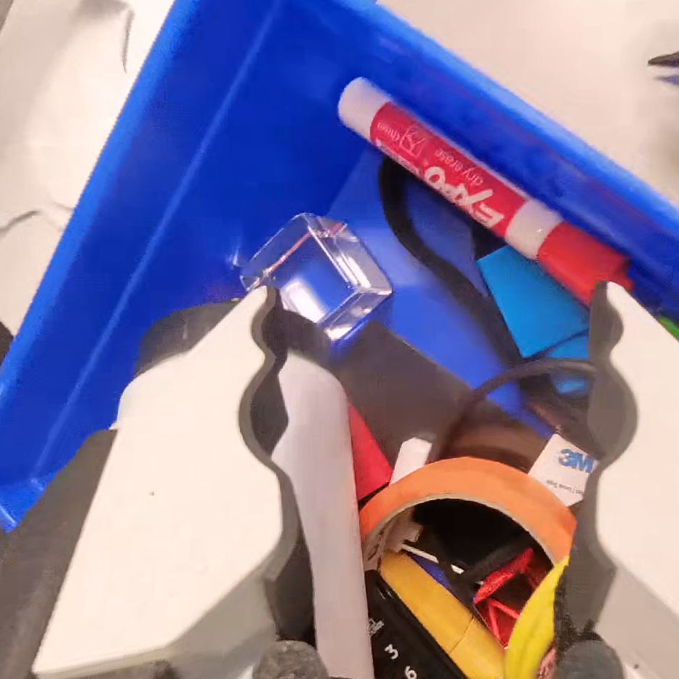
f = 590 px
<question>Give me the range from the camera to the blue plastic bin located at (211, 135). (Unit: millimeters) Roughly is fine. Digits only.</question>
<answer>192</answer>
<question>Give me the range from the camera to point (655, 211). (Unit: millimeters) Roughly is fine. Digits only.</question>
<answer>109</answer>
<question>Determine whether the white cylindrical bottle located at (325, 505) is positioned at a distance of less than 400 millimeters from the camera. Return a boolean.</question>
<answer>True</answer>
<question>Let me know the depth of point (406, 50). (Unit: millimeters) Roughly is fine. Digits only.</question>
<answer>137</answer>
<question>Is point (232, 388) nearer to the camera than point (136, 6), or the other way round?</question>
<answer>point (232, 388)</answer>
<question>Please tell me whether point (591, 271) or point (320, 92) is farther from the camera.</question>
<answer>point (320, 92)</answer>
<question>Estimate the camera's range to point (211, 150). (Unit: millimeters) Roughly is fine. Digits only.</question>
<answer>195</answer>
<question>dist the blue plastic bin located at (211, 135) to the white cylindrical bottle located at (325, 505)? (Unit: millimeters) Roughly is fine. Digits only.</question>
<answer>118</answer>
